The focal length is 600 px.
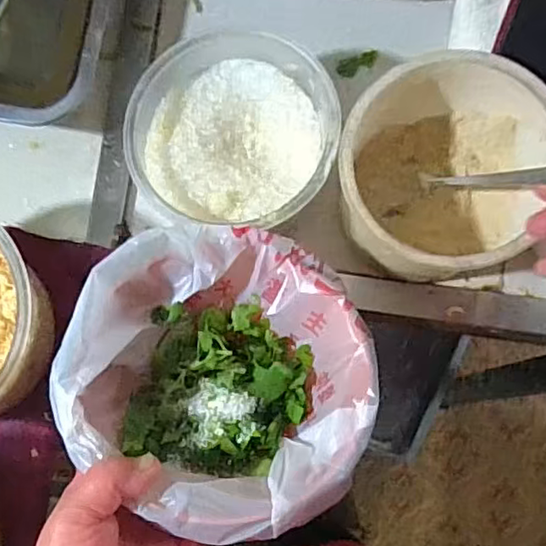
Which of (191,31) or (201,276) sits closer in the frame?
(201,276)

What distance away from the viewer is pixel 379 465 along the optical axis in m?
1.27

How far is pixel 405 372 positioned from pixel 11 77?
0.63m

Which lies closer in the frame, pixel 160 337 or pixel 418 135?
pixel 160 337

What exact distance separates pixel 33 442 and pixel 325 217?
28.1 cm

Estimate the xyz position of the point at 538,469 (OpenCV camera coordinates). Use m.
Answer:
(0.549, 0.421, 1.280)

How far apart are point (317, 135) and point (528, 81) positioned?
0.13 meters

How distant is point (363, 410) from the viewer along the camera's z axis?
1.128 feet

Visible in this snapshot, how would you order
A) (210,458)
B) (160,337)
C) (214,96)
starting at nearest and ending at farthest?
(210,458), (160,337), (214,96)

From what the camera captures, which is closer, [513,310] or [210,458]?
[210,458]

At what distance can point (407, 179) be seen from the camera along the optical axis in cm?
47.4

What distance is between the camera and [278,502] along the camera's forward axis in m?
0.31

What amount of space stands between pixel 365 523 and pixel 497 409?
14.59 inches

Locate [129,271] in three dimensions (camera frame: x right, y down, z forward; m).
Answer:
(-0.092, 0.001, 0.378)

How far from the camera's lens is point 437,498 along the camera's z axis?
126.9 cm

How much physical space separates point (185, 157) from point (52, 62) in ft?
0.59

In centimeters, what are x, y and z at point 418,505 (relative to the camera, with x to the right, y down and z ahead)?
(31.0, 50.5, 126.1)

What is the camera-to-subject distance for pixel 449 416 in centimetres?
129.3

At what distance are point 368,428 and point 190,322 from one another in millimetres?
137

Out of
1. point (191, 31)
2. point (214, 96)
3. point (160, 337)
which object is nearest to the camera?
point (160, 337)

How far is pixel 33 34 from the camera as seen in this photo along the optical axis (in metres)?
0.51

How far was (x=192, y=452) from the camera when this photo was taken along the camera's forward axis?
364 millimetres

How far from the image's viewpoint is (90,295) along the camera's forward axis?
1.168 feet
